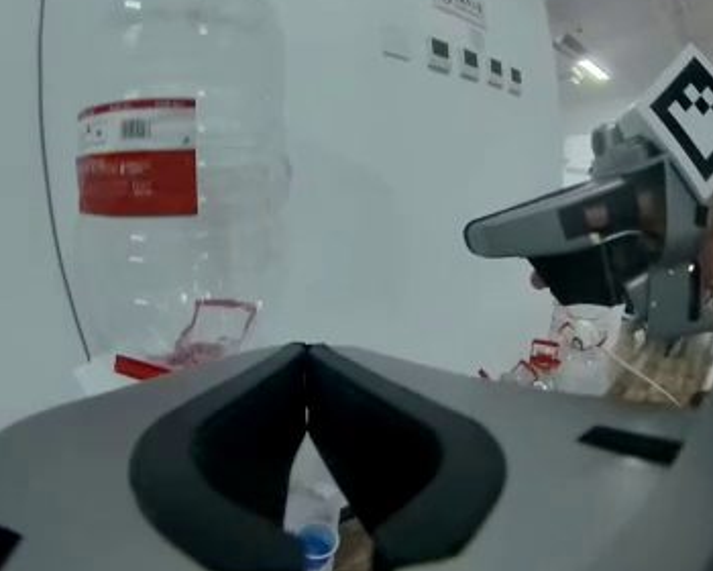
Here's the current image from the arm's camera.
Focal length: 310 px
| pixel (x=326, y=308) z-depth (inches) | 28.3 |
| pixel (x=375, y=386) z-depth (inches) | 3.5 |
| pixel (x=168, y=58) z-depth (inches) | 6.8 |
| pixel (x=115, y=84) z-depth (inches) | 6.6 |
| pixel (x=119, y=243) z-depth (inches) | 8.7 |
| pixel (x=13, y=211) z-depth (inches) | 12.4 |
